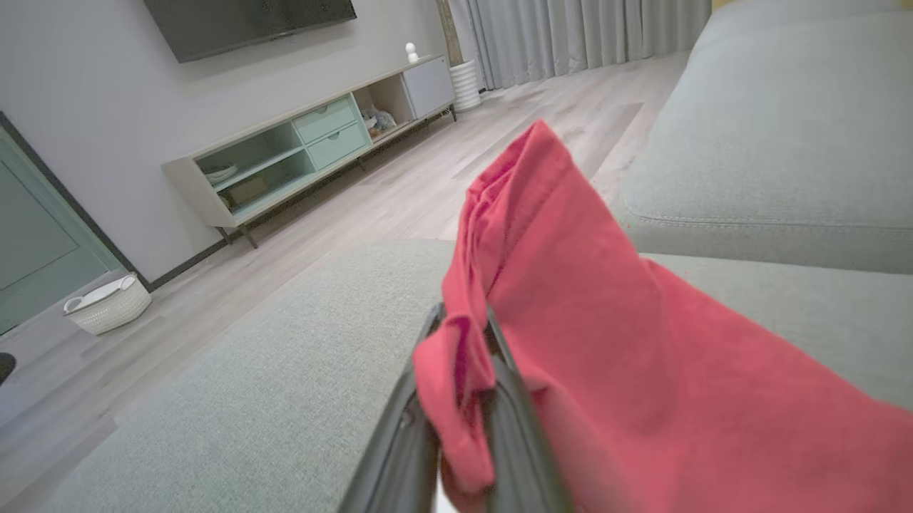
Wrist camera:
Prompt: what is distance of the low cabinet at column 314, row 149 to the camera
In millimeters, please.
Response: 1938 millimeters

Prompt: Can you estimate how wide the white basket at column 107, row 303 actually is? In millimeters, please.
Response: 205 millimeters

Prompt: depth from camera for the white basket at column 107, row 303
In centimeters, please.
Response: 150.2 centimeters

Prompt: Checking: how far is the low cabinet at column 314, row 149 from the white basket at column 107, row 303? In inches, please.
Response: 47.7 inches

